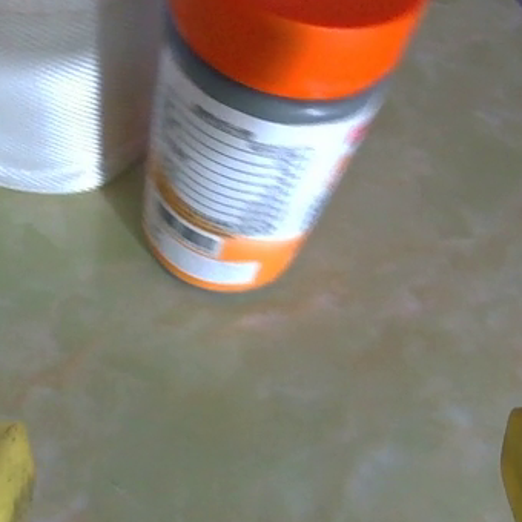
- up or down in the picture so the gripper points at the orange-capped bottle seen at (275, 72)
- up
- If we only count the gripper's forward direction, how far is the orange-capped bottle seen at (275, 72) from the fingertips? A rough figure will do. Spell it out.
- five centimetres
